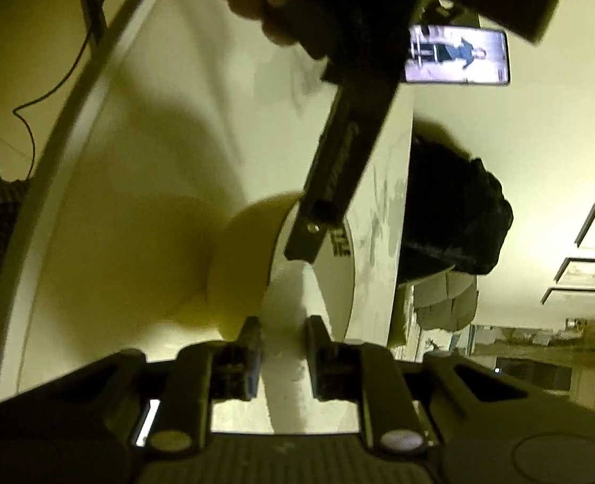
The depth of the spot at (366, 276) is fifty-three centimetres.
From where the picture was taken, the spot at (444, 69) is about forty-five centimetres away.
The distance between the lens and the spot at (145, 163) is twenty-one centimetres.
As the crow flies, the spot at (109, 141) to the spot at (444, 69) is forty-three centimetres.
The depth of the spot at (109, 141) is eighteen centimetres.
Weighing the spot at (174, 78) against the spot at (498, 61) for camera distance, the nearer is the spot at (174, 78).
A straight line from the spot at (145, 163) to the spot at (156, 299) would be eight centimetres long.
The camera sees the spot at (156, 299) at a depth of twenty-two centimetres.
